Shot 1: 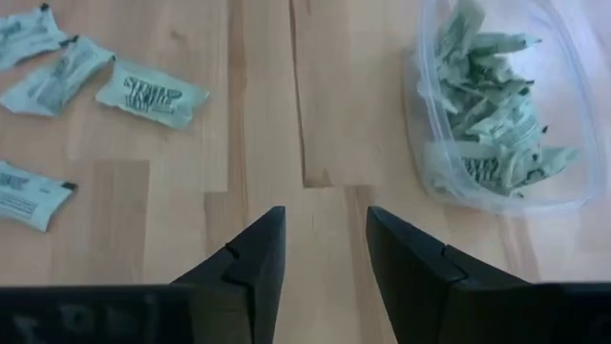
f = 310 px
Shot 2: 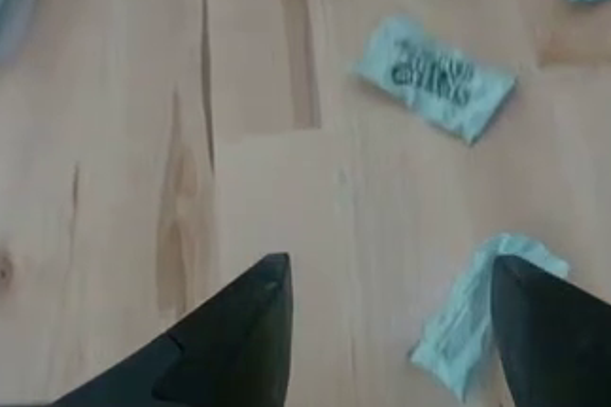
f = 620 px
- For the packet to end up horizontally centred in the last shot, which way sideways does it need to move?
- Left.
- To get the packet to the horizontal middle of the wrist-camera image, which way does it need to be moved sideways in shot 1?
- Right.
